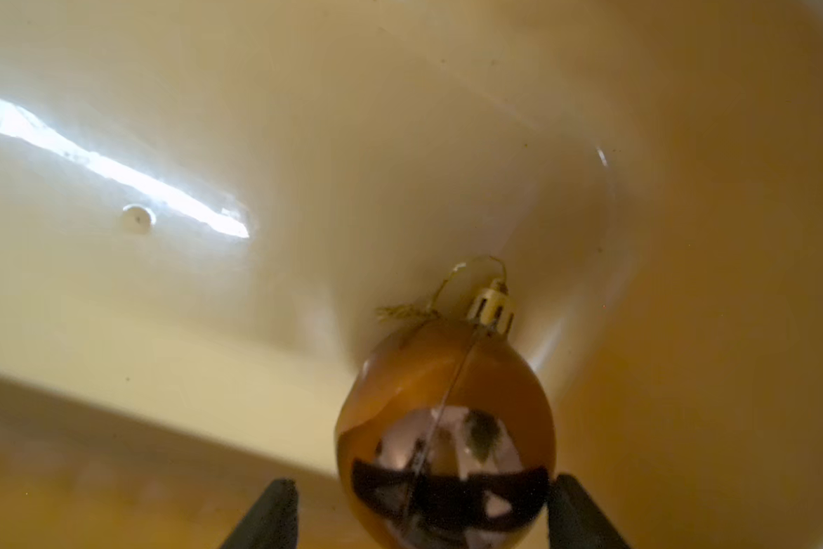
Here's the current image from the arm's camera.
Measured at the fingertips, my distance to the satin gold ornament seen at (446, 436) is 0.018 meters.
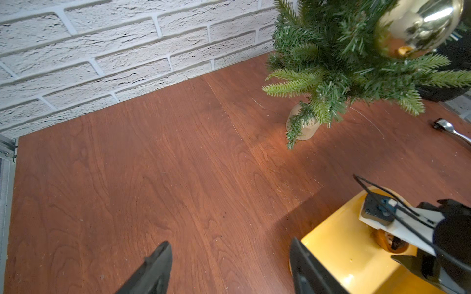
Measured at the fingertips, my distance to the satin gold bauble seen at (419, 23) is 0.229 meters.
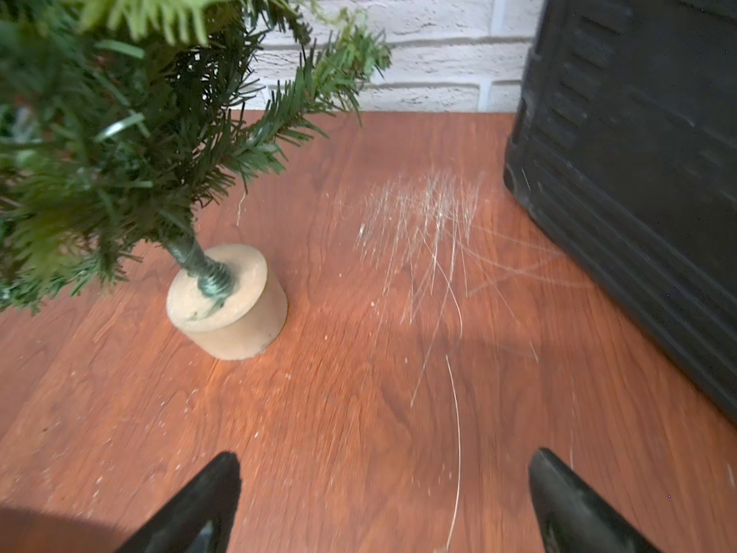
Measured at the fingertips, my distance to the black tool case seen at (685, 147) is 0.198 meters.
